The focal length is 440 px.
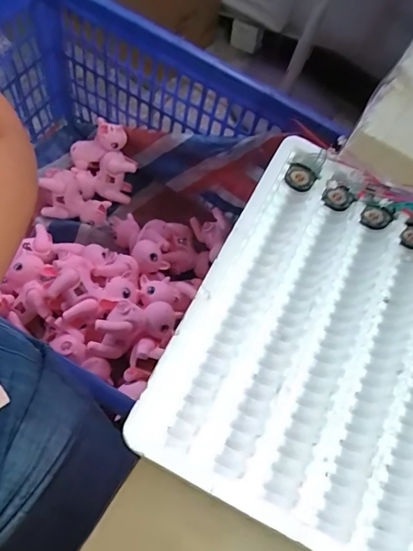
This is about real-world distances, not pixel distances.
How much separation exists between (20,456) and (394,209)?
0.330 metres

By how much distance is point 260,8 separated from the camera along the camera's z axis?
135.0 centimetres

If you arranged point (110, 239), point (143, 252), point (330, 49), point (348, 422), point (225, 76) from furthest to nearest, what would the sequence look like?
point (330, 49) → point (110, 239) → point (143, 252) → point (225, 76) → point (348, 422)

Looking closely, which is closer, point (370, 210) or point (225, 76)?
point (370, 210)

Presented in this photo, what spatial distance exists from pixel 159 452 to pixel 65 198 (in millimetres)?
926

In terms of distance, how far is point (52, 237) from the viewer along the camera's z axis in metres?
1.058

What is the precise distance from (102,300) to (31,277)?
0.665 ft

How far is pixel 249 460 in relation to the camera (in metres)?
0.243

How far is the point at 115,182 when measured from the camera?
3.715 ft

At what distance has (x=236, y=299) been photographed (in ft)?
1.001

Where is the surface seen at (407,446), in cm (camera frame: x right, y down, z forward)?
(12.9, 10.9, 28.1)

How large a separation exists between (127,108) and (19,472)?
93.0 cm

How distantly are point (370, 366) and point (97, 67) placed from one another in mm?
941

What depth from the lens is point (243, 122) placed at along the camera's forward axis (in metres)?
0.906

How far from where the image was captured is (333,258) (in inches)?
11.92

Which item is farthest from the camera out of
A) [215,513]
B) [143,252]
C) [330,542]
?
[143,252]

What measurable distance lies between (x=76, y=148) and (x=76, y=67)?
18.9cm

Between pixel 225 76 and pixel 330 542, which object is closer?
pixel 330 542

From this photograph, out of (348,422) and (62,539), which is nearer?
(348,422)

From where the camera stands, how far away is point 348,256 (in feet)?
1.097

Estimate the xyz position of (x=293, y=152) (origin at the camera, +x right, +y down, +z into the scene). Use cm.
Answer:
(6.5, -9.2, 32.7)

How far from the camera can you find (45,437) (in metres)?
0.341

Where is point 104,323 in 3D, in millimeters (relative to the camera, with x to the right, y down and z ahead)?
(-187, 88, 804)
